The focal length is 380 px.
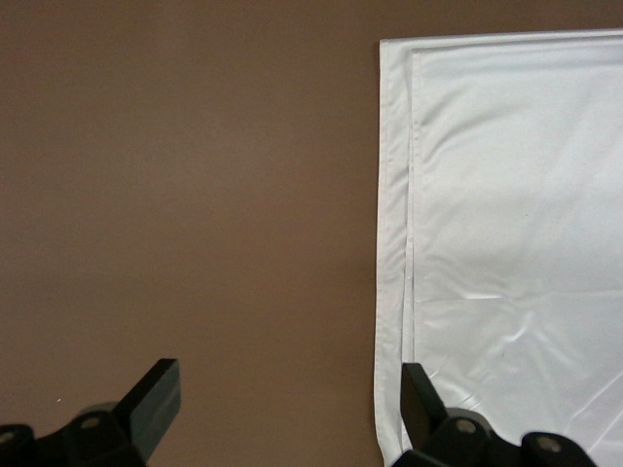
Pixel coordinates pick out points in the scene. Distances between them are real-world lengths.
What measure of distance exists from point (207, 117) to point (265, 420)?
47.7cm

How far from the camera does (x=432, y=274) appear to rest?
0.554 metres

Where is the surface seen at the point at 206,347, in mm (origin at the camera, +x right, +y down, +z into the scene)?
(-169, 173, 590)

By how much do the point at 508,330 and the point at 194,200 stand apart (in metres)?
0.507

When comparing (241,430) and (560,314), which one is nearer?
(560,314)

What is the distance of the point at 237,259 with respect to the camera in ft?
1.859

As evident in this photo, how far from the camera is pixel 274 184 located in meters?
0.548

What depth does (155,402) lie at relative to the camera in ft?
0.422

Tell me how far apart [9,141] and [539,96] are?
76.5 cm

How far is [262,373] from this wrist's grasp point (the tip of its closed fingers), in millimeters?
459

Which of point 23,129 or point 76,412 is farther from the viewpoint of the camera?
point 76,412

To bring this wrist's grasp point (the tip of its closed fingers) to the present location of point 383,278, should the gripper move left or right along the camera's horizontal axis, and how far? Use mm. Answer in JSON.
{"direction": "right", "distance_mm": 112}

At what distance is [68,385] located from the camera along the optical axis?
61.1 cm

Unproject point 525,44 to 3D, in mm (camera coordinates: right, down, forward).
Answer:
(282, -259, 500)

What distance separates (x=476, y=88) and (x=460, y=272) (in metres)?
0.260

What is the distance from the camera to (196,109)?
537 mm

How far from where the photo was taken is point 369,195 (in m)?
0.543

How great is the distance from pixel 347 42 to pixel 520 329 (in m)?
0.486

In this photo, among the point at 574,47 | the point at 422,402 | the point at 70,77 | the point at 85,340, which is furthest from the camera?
the point at 85,340

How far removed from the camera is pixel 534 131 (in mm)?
518

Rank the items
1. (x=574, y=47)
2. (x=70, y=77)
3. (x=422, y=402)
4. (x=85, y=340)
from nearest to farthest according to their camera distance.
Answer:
1. (x=422, y=402)
2. (x=574, y=47)
3. (x=70, y=77)
4. (x=85, y=340)

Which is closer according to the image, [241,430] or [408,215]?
[408,215]

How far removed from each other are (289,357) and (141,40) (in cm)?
51.1

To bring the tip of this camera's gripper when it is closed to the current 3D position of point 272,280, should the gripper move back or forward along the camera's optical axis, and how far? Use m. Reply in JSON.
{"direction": "forward", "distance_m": 0.405}

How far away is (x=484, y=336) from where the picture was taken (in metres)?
0.565

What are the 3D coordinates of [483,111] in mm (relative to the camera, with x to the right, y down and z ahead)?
(233, -174, 517)

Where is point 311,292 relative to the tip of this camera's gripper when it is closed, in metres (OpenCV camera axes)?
(0.006, 0.020, 0.405)
